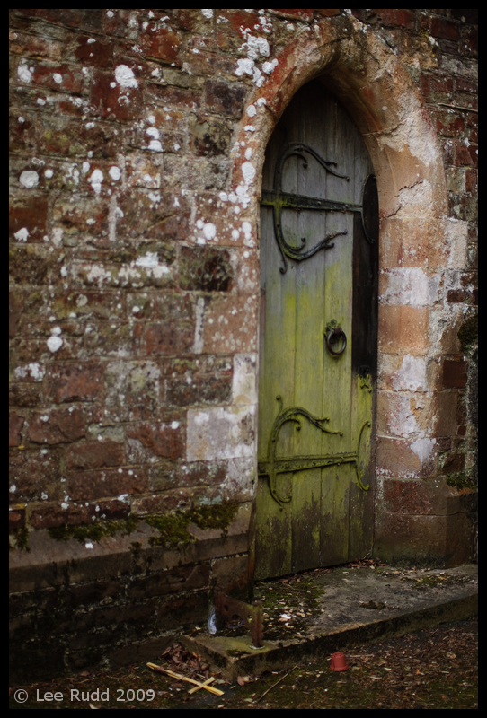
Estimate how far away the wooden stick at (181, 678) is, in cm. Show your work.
Endpoints: (147, 666), (223, 694)
Actual span ≈ 35.2 cm
Span in pixels = √((223 - 147)² + (694 - 666)²) = 81 px
Focal length ≈ 720 px
Depth = focal length × actual span / span in pixels = 720 × 35.2 / 81 = 312.9 cm
